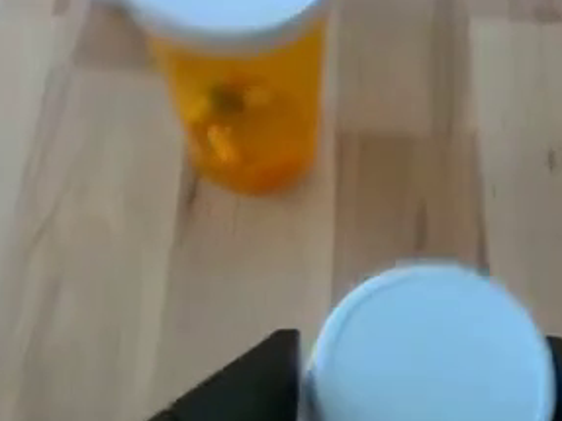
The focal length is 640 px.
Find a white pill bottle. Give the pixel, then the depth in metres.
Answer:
(427, 392), 0.089 metres

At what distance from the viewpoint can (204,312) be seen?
16.8cm

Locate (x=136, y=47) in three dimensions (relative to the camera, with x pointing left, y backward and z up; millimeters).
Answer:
(45, -212, 51)

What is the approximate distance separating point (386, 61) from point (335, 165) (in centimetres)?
4.4

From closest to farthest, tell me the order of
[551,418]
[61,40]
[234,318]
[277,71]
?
[551,418] < [277,71] < [234,318] < [61,40]

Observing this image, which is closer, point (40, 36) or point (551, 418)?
point (551, 418)

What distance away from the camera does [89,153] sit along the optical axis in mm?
194

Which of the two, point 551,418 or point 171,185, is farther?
point 171,185

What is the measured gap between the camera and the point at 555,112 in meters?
0.195

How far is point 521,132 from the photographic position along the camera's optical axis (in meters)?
0.192

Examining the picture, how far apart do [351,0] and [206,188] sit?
0.283ft

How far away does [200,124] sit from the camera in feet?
0.535

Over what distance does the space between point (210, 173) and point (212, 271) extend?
2.8cm

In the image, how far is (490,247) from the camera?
0.173m

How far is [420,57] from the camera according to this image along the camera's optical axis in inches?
8.17

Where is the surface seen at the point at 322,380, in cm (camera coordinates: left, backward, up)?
(-0.6, -9.1, -2.5)

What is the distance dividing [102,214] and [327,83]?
7.8cm

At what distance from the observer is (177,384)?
6.28 inches
